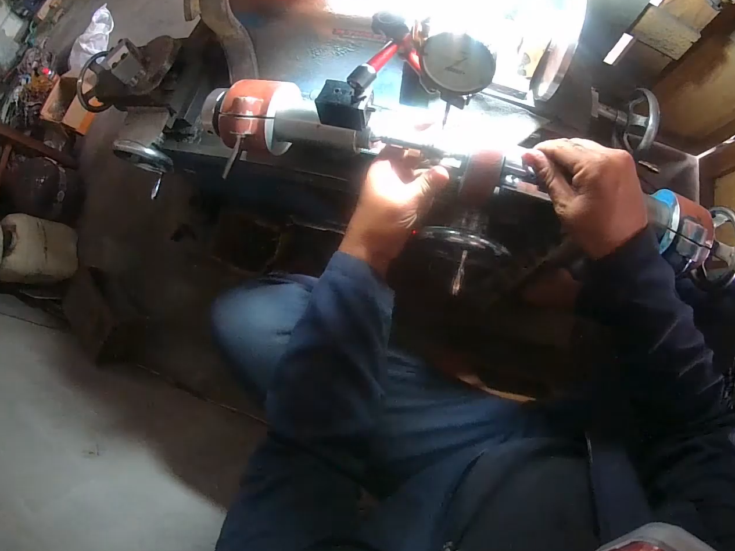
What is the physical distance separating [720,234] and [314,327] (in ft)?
1.58

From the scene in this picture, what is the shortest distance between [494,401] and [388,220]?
0.995 ft

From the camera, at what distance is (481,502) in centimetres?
25.7

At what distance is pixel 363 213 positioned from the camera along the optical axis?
345mm

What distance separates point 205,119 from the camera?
1.138 ft

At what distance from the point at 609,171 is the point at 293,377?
33.6cm

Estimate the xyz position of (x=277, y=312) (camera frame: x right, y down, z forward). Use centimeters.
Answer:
(-10.1, 4.2, 39.3)

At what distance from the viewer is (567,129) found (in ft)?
1.39

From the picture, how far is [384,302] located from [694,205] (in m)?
0.36

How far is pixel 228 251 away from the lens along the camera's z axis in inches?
36.03

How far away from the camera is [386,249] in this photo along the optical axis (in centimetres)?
35.8

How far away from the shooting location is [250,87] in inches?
12.74

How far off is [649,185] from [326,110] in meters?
1.19

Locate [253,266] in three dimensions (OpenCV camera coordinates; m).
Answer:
(-0.298, -0.023, 0.901)

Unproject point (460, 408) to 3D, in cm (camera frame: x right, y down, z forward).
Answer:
(12.3, 18.3, 45.4)

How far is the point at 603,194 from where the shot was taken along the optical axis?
21.7 centimetres

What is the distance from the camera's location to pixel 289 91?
0.34m
